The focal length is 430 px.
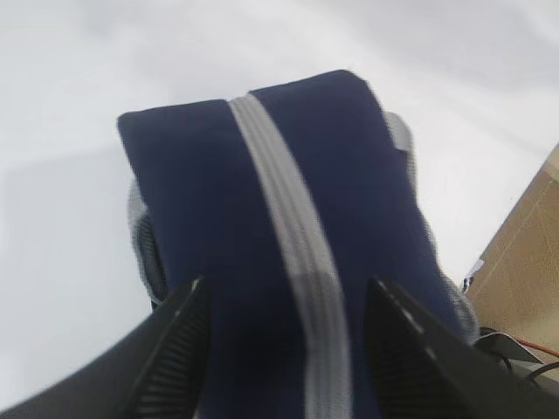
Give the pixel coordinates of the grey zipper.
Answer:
[292,254]

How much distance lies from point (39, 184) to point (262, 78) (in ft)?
0.770

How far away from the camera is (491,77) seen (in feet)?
1.469

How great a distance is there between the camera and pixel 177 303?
0.098m

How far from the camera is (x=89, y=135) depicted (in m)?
0.415

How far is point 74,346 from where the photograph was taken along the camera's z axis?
1.136ft

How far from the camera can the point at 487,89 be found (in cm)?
44.2

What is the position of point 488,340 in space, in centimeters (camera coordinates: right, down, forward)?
(45.1, 31.2, 94.0)

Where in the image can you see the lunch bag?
(288,218)

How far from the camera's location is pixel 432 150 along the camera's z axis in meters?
0.415

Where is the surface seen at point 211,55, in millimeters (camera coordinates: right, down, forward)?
(-72, -147, 451)

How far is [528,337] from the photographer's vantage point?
3.456 ft

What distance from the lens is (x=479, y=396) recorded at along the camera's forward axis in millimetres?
66

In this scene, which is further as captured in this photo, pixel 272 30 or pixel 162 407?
pixel 272 30

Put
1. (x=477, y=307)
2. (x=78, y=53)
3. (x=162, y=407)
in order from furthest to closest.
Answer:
(x=477, y=307) > (x=78, y=53) > (x=162, y=407)

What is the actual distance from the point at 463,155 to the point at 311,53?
0.610ft

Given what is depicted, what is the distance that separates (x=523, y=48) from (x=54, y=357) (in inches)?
21.13

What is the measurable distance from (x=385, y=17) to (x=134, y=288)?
381 mm
